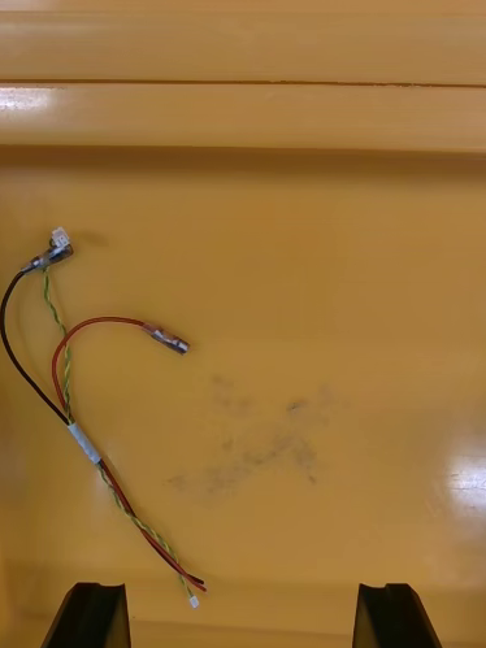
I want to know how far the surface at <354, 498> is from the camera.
~253 millimetres
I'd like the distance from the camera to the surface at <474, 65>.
~128 millimetres
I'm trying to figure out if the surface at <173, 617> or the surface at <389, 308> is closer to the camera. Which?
the surface at <389, 308>
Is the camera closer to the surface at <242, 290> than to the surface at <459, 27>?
no
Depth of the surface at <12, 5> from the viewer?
~186 millimetres
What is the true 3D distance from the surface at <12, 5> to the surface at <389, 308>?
~181 millimetres
